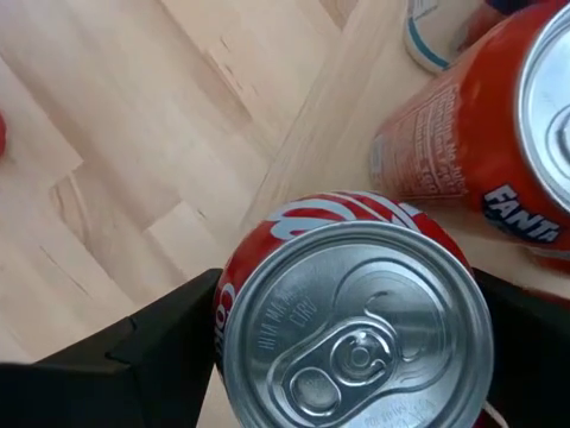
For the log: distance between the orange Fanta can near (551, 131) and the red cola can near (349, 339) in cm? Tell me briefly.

About 6.2 centimeters apart.

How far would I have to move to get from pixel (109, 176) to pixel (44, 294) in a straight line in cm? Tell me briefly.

Close to 11.8 centimeters.

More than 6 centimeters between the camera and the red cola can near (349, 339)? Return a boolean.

true

